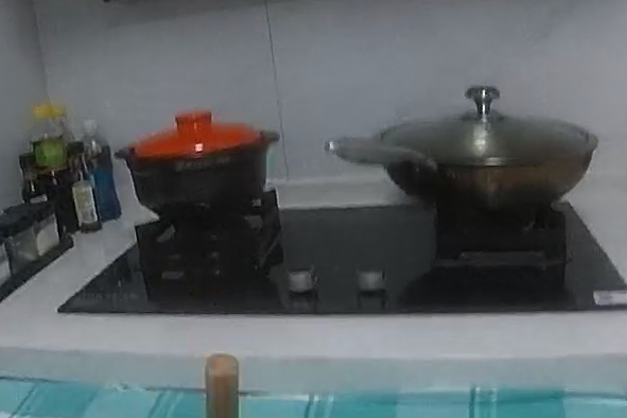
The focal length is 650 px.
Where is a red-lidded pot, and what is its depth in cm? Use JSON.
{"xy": [202, 166], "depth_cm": 90.2}
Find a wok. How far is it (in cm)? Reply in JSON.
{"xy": [490, 161], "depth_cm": 72.1}
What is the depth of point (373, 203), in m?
1.141
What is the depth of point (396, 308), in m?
0.746
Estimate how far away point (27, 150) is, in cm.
121.0
